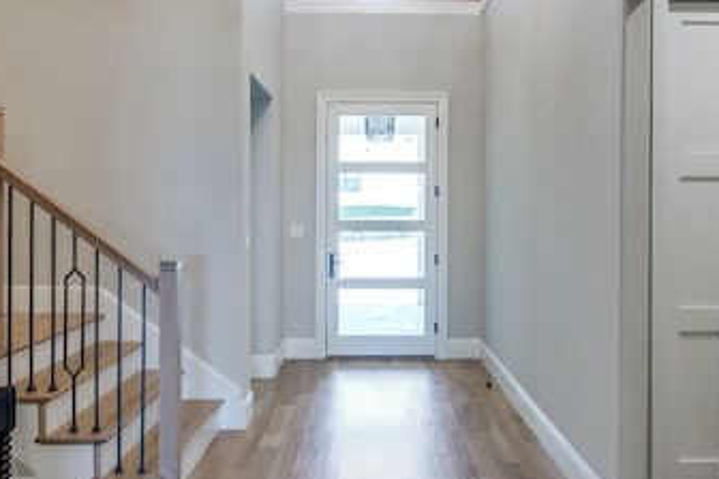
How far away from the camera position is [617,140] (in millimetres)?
2813

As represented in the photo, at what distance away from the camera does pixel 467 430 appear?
4.39m

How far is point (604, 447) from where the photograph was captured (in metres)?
3.07

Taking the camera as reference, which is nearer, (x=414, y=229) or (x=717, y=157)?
(x=717, y=157)

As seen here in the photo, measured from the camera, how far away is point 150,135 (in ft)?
13.9

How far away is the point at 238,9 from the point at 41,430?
2547mm

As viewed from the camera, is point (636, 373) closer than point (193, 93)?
Yes

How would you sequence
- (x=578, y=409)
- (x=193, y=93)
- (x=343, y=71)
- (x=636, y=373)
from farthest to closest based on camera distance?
(x=343, y=71)
(x=193, y=93)
(x=578, y=409)
(x=636, y=373)

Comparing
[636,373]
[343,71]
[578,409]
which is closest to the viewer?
[636,373]

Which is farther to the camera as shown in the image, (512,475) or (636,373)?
(512,475)

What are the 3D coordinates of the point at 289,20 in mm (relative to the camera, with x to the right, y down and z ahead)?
(-613, -1954, 6074)

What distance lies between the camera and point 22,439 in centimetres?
325

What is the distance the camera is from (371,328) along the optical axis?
634cm

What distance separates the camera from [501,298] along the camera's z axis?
5.33 m

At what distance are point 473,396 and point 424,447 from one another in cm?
112

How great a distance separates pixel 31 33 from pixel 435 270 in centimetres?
368

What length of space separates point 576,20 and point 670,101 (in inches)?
24.8

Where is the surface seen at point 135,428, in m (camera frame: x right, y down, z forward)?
(-1.12, 0.94, 3.66)

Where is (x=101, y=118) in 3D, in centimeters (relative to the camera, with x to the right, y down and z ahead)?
(-156, -74, 424)

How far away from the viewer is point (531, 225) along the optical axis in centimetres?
433

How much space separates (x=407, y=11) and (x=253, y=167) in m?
1.99

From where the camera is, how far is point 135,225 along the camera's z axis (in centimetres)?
428

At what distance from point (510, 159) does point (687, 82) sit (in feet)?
6.37
